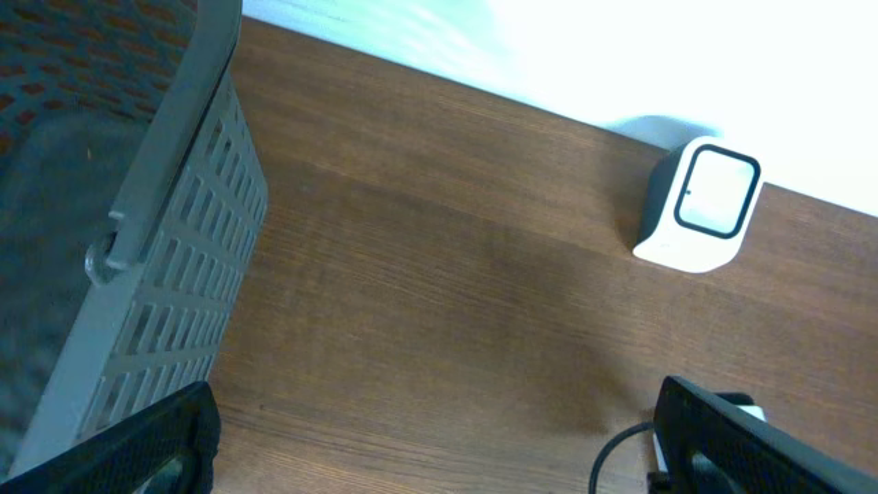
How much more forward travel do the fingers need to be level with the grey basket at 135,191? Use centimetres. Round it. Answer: 9
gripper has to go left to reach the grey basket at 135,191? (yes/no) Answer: Yes
